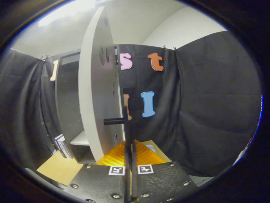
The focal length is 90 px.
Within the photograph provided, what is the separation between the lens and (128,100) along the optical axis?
852mm

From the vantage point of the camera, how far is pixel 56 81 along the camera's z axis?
1.128 ft

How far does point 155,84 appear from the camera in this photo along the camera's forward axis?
0.91 m

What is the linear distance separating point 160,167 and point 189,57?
3.671 feet

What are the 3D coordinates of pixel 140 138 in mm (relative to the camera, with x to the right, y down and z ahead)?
(62, 447, 901)

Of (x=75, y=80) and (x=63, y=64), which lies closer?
(x=63, y=64)

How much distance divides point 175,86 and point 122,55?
2.218 feet

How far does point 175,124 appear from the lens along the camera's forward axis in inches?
39.09

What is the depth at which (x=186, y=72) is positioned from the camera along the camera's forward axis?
876 mm

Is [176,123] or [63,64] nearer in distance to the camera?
[63,64]

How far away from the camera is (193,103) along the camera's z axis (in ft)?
2.66

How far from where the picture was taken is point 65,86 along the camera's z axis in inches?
17.66

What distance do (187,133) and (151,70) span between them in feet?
2.84

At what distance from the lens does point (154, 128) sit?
0.93 metres

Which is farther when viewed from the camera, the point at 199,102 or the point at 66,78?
the point at 199,102

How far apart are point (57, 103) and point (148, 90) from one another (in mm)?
768

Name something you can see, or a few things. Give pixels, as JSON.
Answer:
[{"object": "tabletop", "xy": [58, 167]}]

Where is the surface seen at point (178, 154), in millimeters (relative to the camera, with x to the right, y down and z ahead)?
(589, 785, 925)
